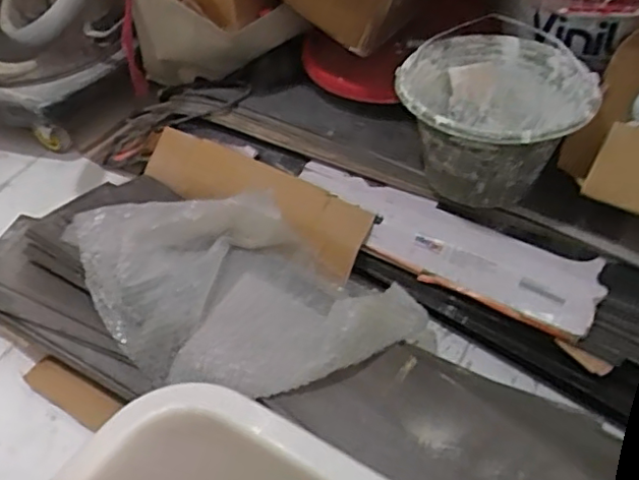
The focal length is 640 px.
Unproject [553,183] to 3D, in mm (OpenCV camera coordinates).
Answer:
(310, -75, 853)

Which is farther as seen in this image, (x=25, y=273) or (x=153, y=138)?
(x=153, y=138)

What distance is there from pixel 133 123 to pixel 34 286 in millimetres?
380

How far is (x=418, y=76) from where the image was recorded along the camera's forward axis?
0.887 metres

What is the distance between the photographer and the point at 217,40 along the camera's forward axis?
1.045 meters

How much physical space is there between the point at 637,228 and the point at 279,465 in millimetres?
585

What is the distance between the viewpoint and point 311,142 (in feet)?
3.376

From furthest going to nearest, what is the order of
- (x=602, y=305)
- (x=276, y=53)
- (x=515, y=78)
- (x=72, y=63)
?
(x=72, y=63) → (x=276, y=53) → (x=515, y=78) → (x=602, y=305)

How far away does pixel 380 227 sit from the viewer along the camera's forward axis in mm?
939

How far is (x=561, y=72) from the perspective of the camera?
2.844 feet

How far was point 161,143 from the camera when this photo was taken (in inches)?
43.23

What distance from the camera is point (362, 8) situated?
0.875 metres

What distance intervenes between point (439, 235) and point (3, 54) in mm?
707

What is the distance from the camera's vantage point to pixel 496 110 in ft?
2.985

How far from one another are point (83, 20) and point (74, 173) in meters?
0.289

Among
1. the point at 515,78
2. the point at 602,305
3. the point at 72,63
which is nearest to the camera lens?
the point at 602,305

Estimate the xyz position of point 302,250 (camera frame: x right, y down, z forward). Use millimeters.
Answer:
(-25, 16, 954)

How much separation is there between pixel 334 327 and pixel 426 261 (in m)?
0.226

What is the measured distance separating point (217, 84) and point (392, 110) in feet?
1.194

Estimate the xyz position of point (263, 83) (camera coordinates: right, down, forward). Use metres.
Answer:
(-0.101, -0.278, 1.146)

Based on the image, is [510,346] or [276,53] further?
[276,53]

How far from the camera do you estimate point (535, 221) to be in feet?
2.874

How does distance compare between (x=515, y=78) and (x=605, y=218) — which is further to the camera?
(x=515, y=78)
